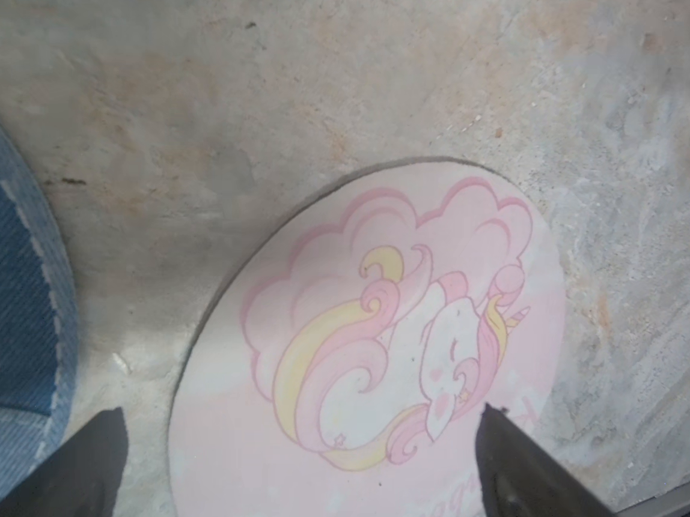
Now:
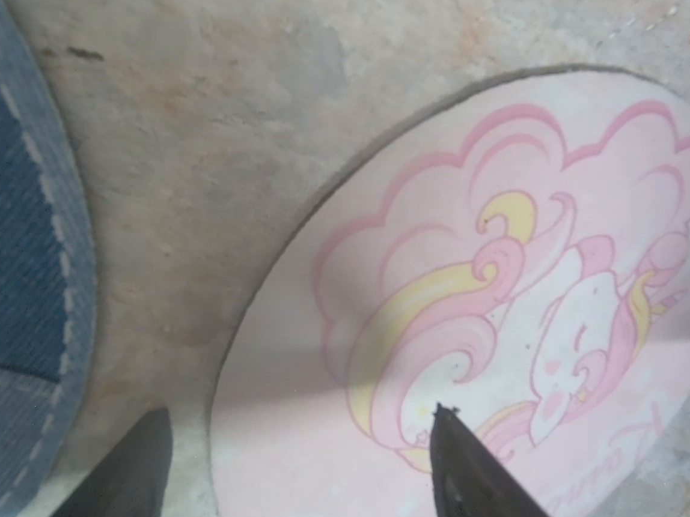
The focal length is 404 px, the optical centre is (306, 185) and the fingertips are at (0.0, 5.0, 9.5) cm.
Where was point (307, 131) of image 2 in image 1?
[230, 217]
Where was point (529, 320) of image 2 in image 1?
[411, 339]
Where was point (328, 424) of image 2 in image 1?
[261, 434]
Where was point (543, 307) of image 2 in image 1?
[420, 328]
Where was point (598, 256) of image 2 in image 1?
[455, 287]
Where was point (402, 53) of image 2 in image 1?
[292, 161]
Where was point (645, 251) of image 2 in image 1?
[491, 280]
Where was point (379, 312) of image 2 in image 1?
[293, 342]
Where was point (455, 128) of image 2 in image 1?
[334, 207]
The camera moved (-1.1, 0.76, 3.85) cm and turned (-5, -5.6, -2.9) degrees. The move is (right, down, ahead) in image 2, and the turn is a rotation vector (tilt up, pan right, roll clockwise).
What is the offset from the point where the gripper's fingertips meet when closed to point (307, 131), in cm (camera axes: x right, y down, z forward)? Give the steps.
In image 1: (230, 217)
Lens distortion: small, but non-square pixels can throw off triangulation
Depth by eye ≈ 8.0 cm
Right of the camera = (x - centre x) · depth / focal length = (307 - 306) · 8.0 / 404 = 0.0 cm
Down from the camera = (y - centre y) · depth / focal length = (131 - 185) · 8.0 / 404 = -1.1 cm
Offset = (right, down, depth) - fingertips = (0.0, -1.1, 8.0) - (0.0, 5.0, 9.5) = (0.0, -6.1, -1.5) cm
Would closing now pinch that exact spot? no
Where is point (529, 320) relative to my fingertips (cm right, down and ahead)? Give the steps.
In image 1: (411, 339)
Lens distortion: small
Corrected for the turn = (411, 339) rotated by (5, 5.6, 2.9) degrees = (443, 310)
Disparity in x = 443 - 529 = -86 px
Pixels from centre = 443 - 306 = 137 px
Depth = (focal length · move right - pixels from centre · move ahead) / disparity = (404 · (-1.1) - 137 · 3.85) / (-86) = (-444.4 - 527.45) / (-86) = -971.85 / (-86) = 11.3 cm
Right of the camera ≈ 6.3 cm
Down from the camera ≈ 3.5 cm
Offset = (right, down, depth) - fingertips = (6.3, 3.5, 11.3) - (0.0, 5.0, 9.5) = (6.3, -1.5, 1.8) cm
Would closing now pinch that exact spot? no
